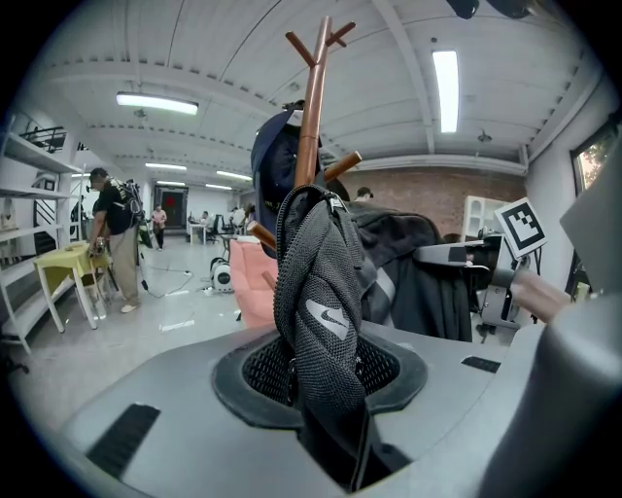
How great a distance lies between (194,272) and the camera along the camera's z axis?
2.357m

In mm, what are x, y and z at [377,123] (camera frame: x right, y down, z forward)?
(1018, -2083, 1895)

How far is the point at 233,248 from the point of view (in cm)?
133.4

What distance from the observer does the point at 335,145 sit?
285.8 cm

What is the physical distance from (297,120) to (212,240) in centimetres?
503.0

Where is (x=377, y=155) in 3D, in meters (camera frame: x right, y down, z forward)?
(1.442, -2.199, 2.973)

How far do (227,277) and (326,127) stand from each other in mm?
3028

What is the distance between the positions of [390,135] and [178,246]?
21.219ft

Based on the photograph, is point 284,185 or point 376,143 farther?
point 376,143

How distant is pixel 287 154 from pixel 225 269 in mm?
2098

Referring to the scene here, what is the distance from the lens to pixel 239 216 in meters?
4.798

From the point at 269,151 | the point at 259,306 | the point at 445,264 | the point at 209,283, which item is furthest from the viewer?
the point at 209,283

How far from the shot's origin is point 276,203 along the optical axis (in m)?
0.255

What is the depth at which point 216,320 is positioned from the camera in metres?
1.335

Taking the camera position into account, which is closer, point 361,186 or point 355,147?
point 355,147

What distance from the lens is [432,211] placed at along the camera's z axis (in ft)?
7.902

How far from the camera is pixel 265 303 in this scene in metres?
1.129
